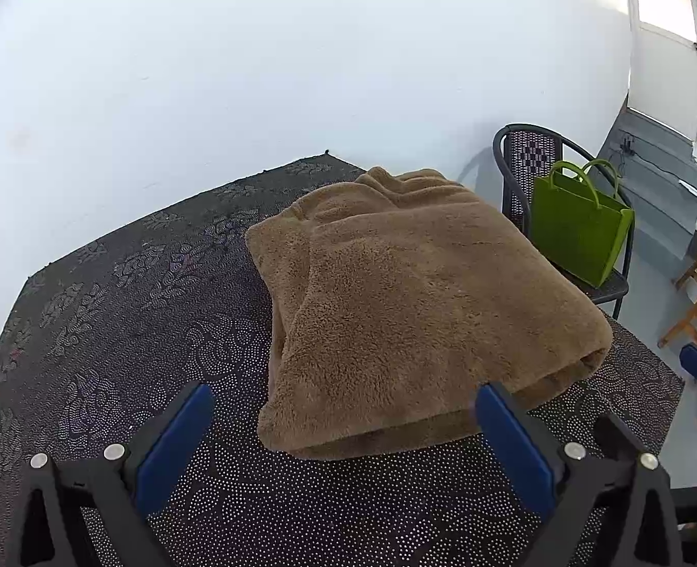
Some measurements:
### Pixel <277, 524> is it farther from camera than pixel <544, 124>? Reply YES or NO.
NO

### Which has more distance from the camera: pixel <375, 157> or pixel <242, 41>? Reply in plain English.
Pixel <375, 157> lies farther out.

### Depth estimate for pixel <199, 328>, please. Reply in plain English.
Around 31.4 cm.

